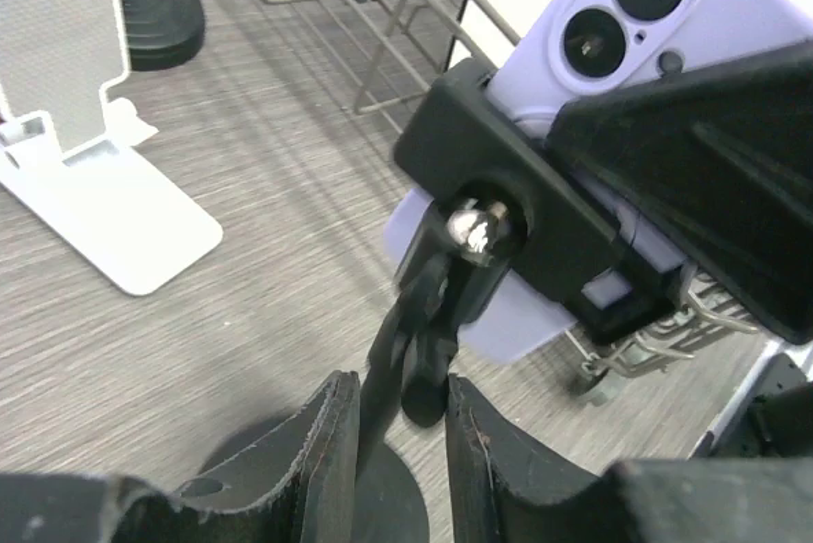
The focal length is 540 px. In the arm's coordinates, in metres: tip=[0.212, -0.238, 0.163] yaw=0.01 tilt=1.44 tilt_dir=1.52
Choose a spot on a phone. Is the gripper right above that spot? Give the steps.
Phone: pixel (598, 41)
Where the gripper would land: (399, 389)
Offset right in the image ≈ 0.016 m
Offset up in the image ≈ 0.057 m
Image right, in the arm's axes = (cos(yaw), sin(yaw)) = (cos(0.01), sin(0.01)) = (1.000, 0.010)
Image up, in the arm's axes = (-sin(yaw), cos(yaw)) = (-0.010, 1.000)
Move = offset right × image right + offset up × image up = 0.016 × (1.000, 0.010) + 0.057 × (-0.010, 1.000) = (0.015, 0.057) m
Goal = tip + move = (0.212, -0.238) + (0.015, 0.057) = (0.227, -0.181) m
Length of the move = √(0.015² + 0.057²) = 0.059 m
Lined up (within 0.02 m)? 0.059 ≥ 0.02, so no
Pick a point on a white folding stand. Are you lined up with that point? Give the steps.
White folding stand: pixel (48, 46)
Where the gripper would land: (399, 389)
Offset right in the image ≈ -0.138 m
Offset up in the image ≈ 0.155 m
Image right, in the arm's axes = (cos(yaw), sin(yaw)) = (cos(0.01), sin(0.01)) = (1.000, 0.010)
Image up, in the arm's axes = (-sin(yaw), cos(yaw)) = (-0.010, 1.000)
Move = offset right × image right + offset up × image up = -0.138 × (1.000, 0.010) + 0.155 × (-0.010, 1.000) = (-0.140, 0.154) m
Goal = tip + move = (0.212, -0.238) + (-0.140, 0.154) = (0.072, -0.084) m
Length of the move = √((-0.140)² + 0.154²) = 0.208 m
Lined up (within 0.02 m)? 0.208 ≥ 0.02, so no
